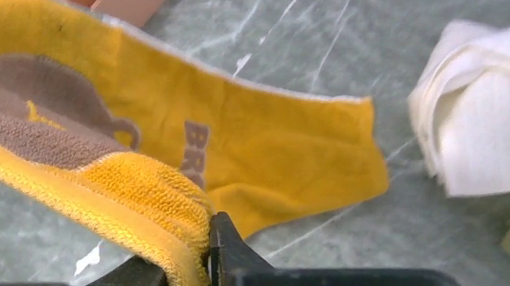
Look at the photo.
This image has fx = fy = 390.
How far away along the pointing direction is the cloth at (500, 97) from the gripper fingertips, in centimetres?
Approx. 22.0 centimetres.
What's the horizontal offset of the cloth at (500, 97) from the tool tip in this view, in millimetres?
282 millimetres right.
